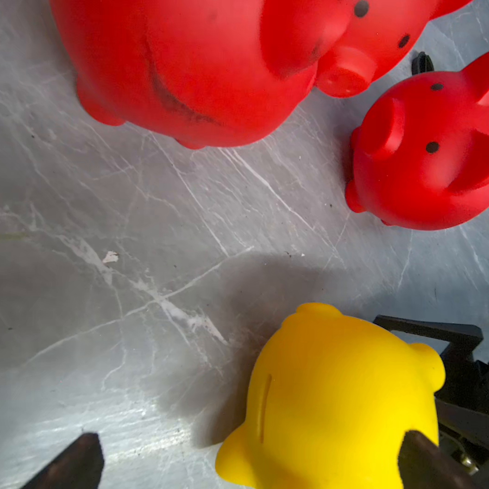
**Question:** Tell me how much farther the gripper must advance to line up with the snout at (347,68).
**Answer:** 15.1 cm forward.

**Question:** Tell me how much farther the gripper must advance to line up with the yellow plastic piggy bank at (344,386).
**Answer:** 4.6 cm forward.

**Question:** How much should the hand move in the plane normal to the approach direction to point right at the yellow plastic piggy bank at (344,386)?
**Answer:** It's 4.3 cm to the right and 2.3 cm down in the gripper's frame.

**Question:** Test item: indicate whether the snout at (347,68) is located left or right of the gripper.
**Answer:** I'm going with right.

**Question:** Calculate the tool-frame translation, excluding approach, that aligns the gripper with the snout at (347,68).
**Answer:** To line the gripper up with the snout at (347,68) in its own frame, it should move 5.6 cm to the right and 10.6 cm up.

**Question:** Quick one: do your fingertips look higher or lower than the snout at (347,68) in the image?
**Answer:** In the image, the fingertips appear lower than the snout at (347,68).

